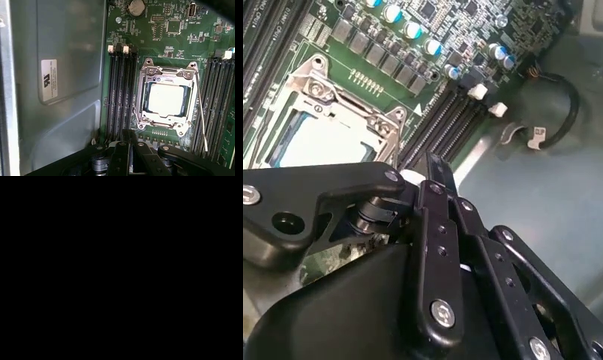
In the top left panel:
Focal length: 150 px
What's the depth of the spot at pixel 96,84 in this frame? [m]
Its depth is about 0.201 m.
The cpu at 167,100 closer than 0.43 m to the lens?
yes
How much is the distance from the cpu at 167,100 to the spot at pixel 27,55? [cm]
I get 16.3 cm.
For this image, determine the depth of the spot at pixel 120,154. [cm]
9.5 cm.
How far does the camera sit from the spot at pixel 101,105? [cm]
Somewhere near 22.4 cm.
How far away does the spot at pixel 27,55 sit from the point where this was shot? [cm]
Estimated at 8.6 cm.
